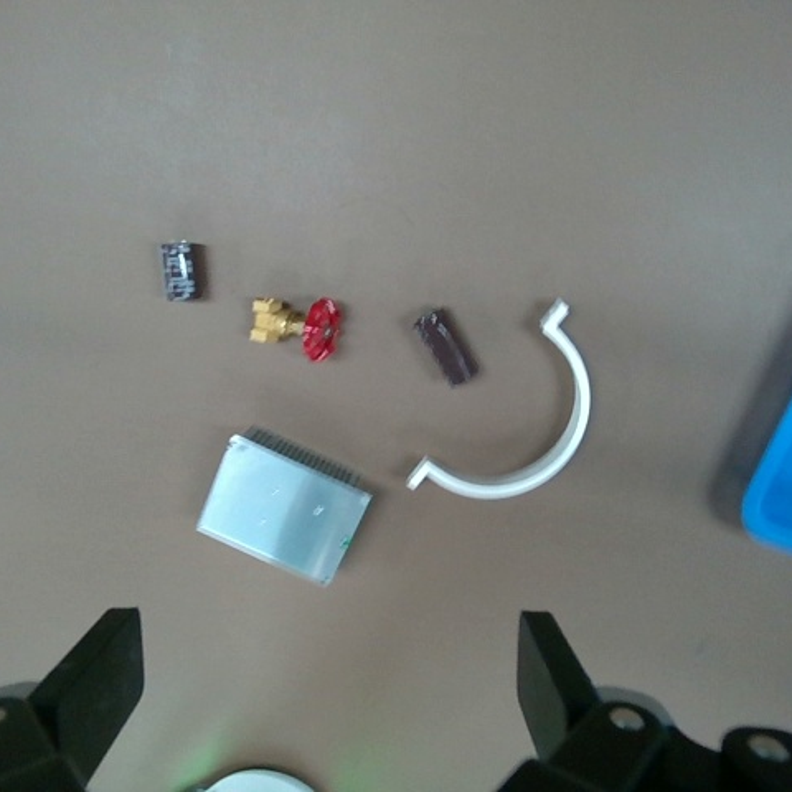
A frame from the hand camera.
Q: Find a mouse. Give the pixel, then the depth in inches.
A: The camera can't see the mouse from here.
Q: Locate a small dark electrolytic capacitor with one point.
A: x=180, y=273
